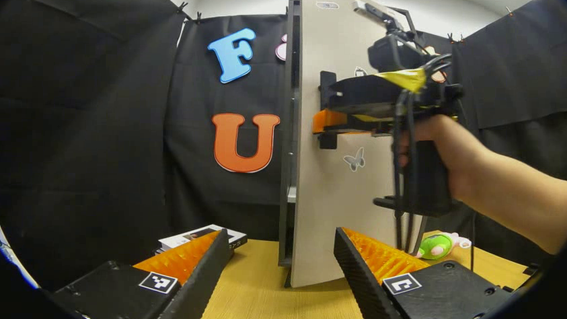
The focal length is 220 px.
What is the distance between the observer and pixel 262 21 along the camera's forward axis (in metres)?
0.988

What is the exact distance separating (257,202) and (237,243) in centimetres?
27.7

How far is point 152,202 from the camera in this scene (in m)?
0.841

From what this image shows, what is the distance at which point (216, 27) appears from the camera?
0.975m

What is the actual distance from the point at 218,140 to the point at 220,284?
67.4cm

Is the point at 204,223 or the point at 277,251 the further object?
the point at 204,223

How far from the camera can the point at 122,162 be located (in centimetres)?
72.0

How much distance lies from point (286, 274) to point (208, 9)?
2.145 meters

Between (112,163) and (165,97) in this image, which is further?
(165,97)

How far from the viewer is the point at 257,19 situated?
39.00 inches

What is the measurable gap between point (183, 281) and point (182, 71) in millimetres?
1123

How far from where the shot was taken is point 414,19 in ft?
3.789

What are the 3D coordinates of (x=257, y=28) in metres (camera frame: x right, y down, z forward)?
(-0.150, -0.820, 0.986)

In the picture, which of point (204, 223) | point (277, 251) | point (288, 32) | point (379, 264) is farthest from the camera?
point (204, 223)

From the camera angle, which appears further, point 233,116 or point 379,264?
point 233,116

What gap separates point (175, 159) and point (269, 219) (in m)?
0.528

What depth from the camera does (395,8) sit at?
1.500 feet

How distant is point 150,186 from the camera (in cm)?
83.4

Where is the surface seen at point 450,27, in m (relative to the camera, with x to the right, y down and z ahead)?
(1.480, -1.250, 1.099)

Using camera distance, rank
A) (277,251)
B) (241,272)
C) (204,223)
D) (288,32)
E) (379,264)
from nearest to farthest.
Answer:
1. (379,264)
2. (288,32)
3. (241,272)
4. (277,251)
5. (204,223)

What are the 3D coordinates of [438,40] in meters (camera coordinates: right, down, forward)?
(1.030, -0.853, 0.922)

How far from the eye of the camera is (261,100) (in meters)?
0.954

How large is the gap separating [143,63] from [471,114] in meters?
1.777
